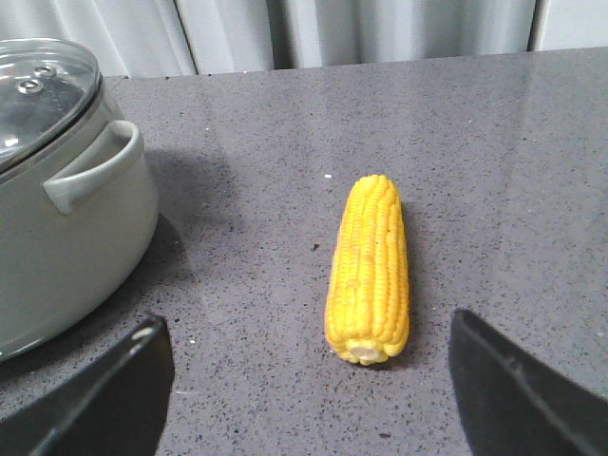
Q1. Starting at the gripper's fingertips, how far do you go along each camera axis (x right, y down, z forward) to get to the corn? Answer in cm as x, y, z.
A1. 3.5, 1.5, 15.9

